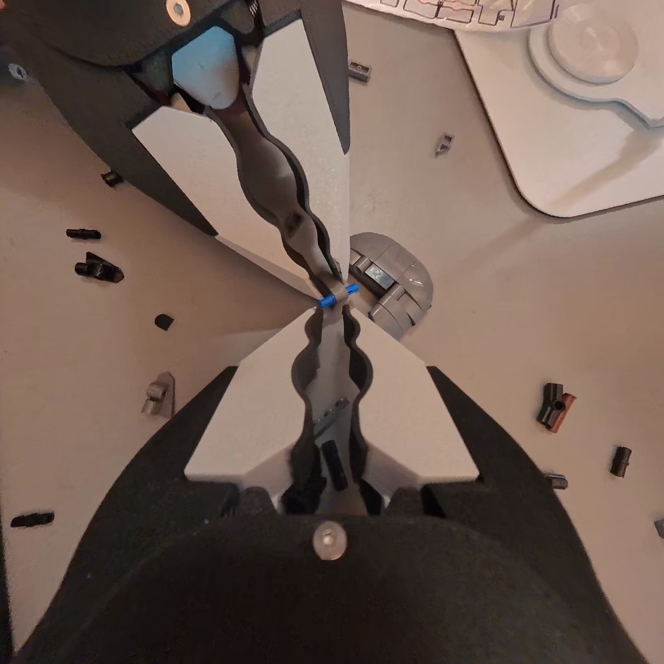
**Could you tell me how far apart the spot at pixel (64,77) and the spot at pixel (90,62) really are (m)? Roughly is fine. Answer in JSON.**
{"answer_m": 0.01}

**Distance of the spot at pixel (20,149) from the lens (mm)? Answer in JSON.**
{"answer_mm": 182}

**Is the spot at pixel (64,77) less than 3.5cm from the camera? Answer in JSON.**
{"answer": false}

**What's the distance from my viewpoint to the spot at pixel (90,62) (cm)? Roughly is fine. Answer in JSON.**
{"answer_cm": 8}

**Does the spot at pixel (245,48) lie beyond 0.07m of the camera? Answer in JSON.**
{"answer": true}

